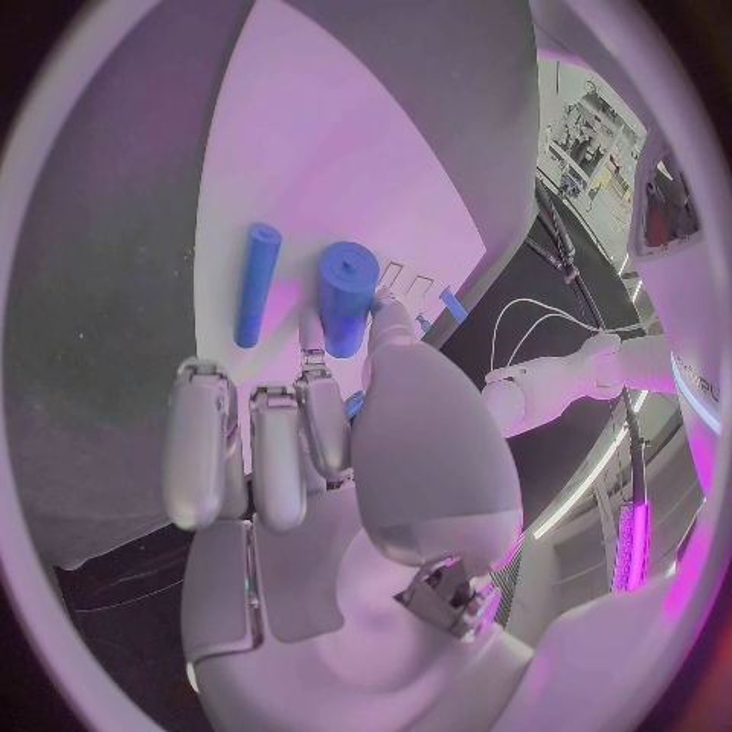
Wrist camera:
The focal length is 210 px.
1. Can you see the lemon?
No.
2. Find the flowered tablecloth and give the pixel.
The camera can't see the flowered tablecloth from here.
